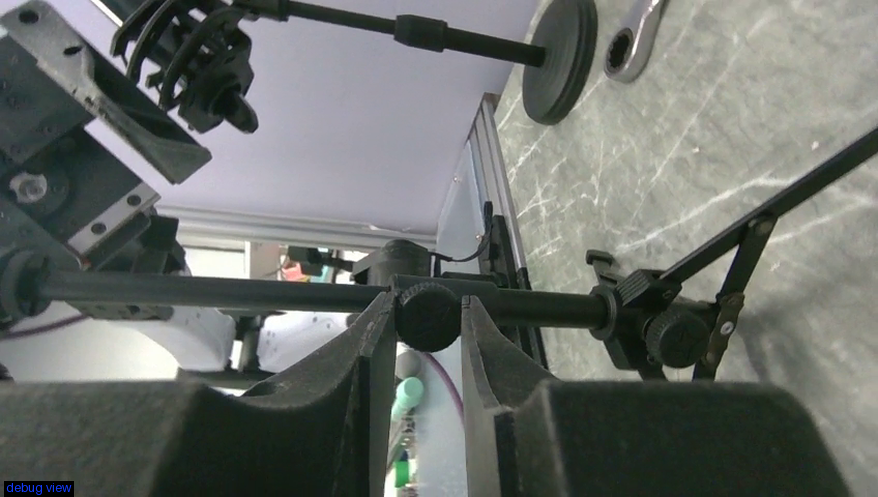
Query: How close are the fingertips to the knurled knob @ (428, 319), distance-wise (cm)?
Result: around 1.1cm
